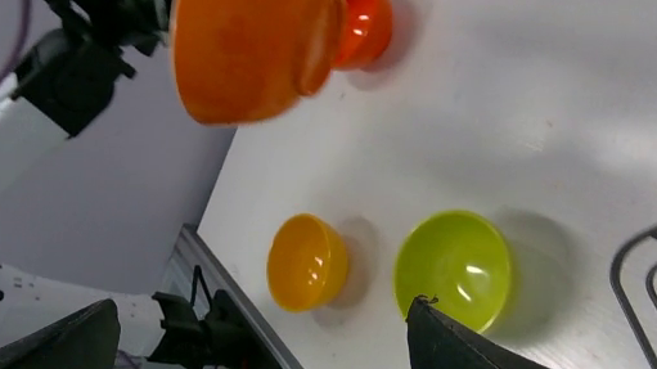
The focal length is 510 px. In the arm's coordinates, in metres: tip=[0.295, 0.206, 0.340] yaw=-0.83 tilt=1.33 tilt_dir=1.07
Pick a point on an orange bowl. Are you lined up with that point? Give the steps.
Orange bowl: at (259, 8)
Where the gripper would land if lowered straight down: (655, 361)
Offset right in the image ≈ -0.030 m
Offset up in the image ≈ 0.142 m
Image right, in the arm's axes = (cos(yaw), sin(yaw)) = (cos(-0.83), sin(-0.83)) = (0.675, -0.738)
Image up, in the arm's axes = (-sin(yaw), cos(yaw)) = (0.738, 0.675)
Move = offset right · image right + offset up · image up = -0.030 · (0.675, -0.738) + 0.142 · (0.738, 0.675) = (0.085, 0.118) m
New position = tip + move = (0.295, 0.206) + (0.085, 0.118) = (0.380, 0.324) m
Distance to move = √(0.085² + 0.118²) = 0.145 m
Lined up (within 0.02 m)? 0.145 ≥ 0.02, so no
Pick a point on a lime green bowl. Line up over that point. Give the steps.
Lime green bowl: at (455, 257)
Where the gripper would land if lowered straight down: (655, 361)
Offset right in the image ≈ -0.127 m
Offset up in the image ≈ 0.096 m
Image right, in the arm's axes = (cos(yaw), sin(yaw)) = (cos(-0.83), sin(-0.83)) = (0.675, -0.738)
Image up, in the arm's axes = (-sin(yaw), cos(yaw)) = (0.738, 0.675)
Move = offset right · image right + offset up · image up = -0.127 · (0.675, -0.738) + 0.096 · (0.738, 0.675) = (-0.015, 0.159) m
New position = tip + move = (0.295, 0.206) + (-0.015, 0.159) = (0.280, 0.365) m
Distance to move = √((-0.015)² + 0.159²) = 0.160 m
Lined up to begin with (within 0.02 m)? 0.160 ≥ 0.02, so no
